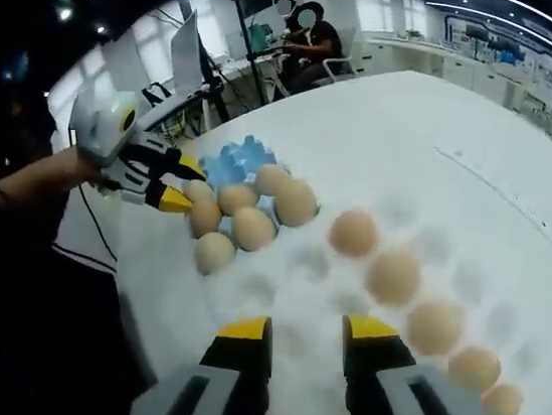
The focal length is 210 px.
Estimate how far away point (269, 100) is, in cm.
208.9
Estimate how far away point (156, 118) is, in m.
0.422
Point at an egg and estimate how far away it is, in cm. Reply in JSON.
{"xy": [296, 200], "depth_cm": 20.5}
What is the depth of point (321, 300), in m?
0.155
